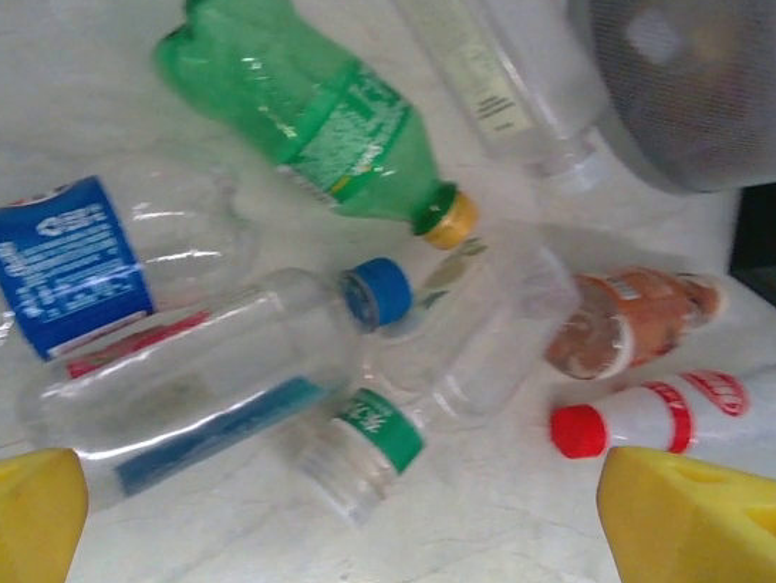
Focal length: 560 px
Because of the blue-capped bottle @ (211, 388), which side of the frame is the safe lane, left or right?
Answer: Right.
If the robot visits the blue-capped bottle @ (211, 388) first and then the blue-labelled bottle @ (61, 266), which way does it travel between them, right or left?
Answer: Left.
Turning the photo 90 degrees so its right edge becomes the bottom, would the red-capped bottle @ (678, 415) be below or above the gripper?
Answer: Below.
If the blue-labelled bottle @ (61, 266) and the brown-labelled bottle @ (616, 323) are sorted by x with reverse=False, which ends up last, the blue-labelled bottle @ (61, 266) or the brown-labelled bottle @ (616, 323)?
Answer: The brown-labelled bottle.
Suppose you list the objects from nearest to farthest relative to the camera. Is the green bottle @ (311, 118) listed earlier than the red-capped bottle @ (678, 415)?
Answer: Yes.
If you push the red-capped bottle @ (678, 415) sideways from its right side, as seen from the camera, does it move away from the gripper or toward the gripper?
Answer: Toward the gripper.
